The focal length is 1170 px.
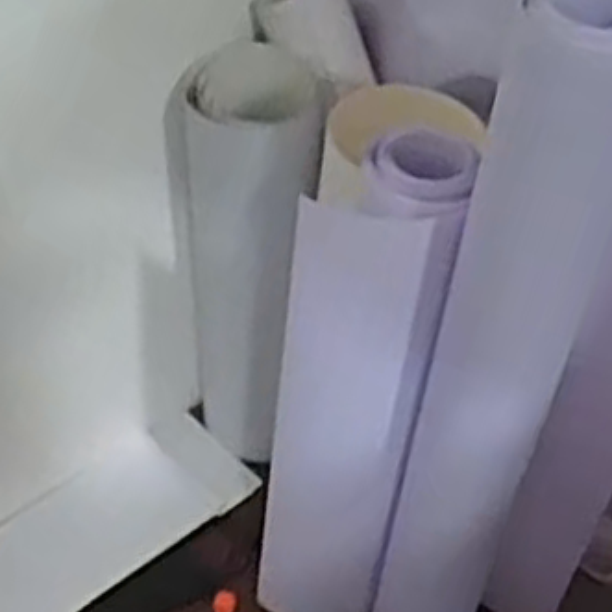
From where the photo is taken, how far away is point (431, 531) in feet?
2.340

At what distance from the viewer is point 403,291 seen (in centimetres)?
57.6

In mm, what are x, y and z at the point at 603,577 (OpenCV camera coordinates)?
(214, 196, 846)

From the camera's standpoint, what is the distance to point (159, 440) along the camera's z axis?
0.872 meters

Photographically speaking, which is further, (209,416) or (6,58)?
(209,416)

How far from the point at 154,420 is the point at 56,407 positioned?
0.092 meters

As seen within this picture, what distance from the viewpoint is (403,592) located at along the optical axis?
73.7 cm

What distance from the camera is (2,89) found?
2.175 feet

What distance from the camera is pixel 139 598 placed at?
78.3cm

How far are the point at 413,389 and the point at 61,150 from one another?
0.250 meters

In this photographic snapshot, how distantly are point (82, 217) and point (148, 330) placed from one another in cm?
11.3

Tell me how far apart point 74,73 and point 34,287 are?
14.7 cm

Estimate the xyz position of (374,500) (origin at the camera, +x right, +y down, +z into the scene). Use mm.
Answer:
(41, 117, 701)

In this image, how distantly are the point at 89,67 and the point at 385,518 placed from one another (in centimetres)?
31.8

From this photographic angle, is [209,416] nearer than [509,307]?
No

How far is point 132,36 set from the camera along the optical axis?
661 millimetres

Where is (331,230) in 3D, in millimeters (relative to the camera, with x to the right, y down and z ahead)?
(12, -35, 550)

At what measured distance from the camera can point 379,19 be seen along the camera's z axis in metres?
0.701

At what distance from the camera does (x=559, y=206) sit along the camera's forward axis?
56.9 cm

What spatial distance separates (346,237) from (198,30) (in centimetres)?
19.8
